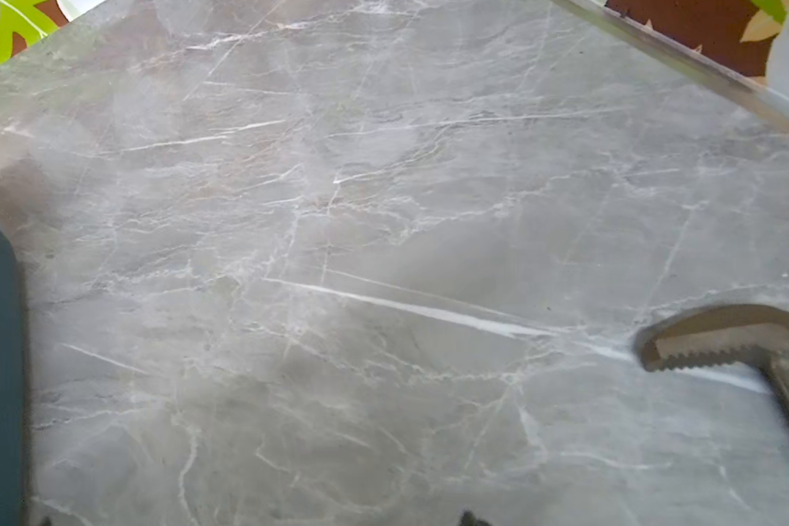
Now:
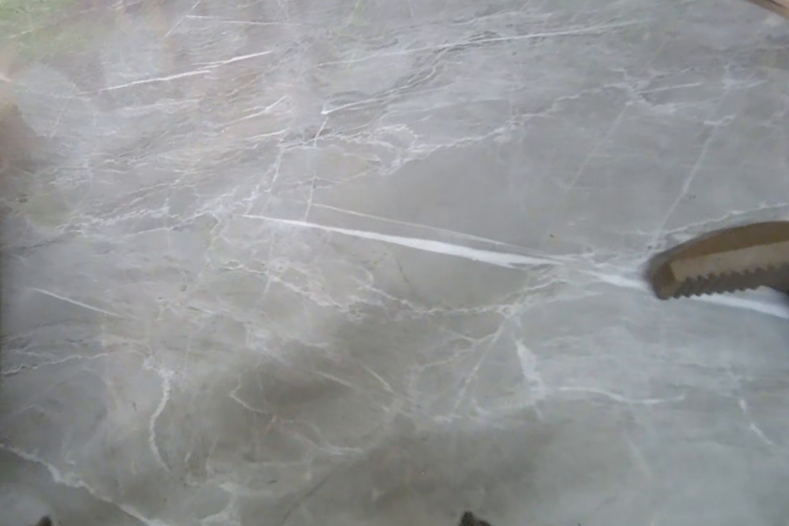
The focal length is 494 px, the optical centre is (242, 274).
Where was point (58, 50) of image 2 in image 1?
[79, 109]
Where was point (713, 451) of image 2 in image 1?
[698, 515]
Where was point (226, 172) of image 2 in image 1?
[245, 236]
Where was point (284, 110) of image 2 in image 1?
[298, 178]
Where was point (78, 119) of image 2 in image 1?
[101, 178]
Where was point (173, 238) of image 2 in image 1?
[196, 298]
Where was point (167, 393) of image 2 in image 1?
[195, 450]
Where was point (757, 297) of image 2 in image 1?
[732, 372]
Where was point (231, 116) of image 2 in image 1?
[248, 182]
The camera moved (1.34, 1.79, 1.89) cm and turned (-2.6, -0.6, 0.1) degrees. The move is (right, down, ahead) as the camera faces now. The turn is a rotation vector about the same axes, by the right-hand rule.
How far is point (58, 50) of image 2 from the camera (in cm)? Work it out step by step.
Same point in image 1: (79, 109)
Lens distortion: small, but non-square pixels can throw off triangulation
Estimated depth: about 39.0 cm
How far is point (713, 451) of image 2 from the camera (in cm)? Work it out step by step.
Same point in image 1: (698, 515)
Lens distortion: small, but non-square pixels can throw off triangulation
Estimated depth: about 14.8 cm
